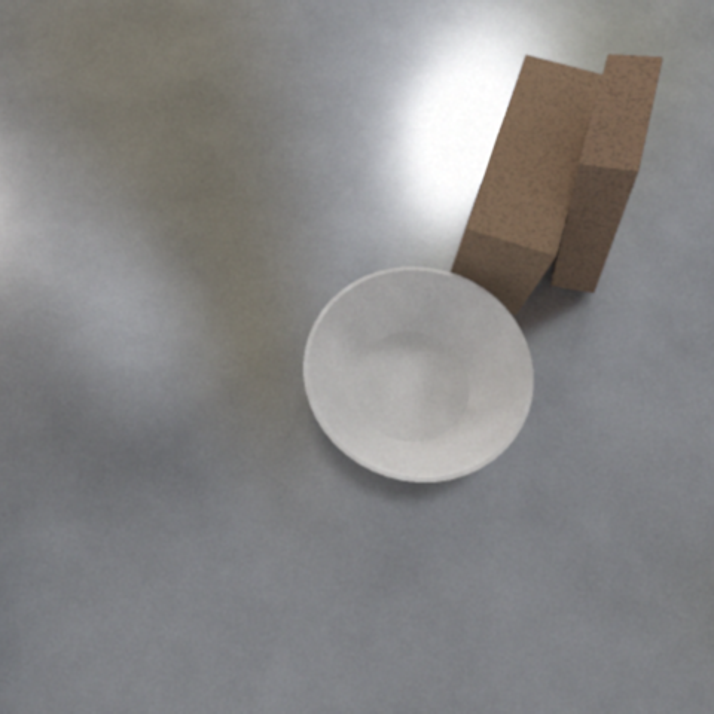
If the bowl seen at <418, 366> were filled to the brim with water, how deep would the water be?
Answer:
around 1.1 in
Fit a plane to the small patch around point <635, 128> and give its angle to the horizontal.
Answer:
around 13 deg
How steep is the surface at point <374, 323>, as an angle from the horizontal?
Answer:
around 41 deg
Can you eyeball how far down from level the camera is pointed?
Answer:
around 68 deg
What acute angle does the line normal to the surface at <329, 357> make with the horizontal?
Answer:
around 42 deg
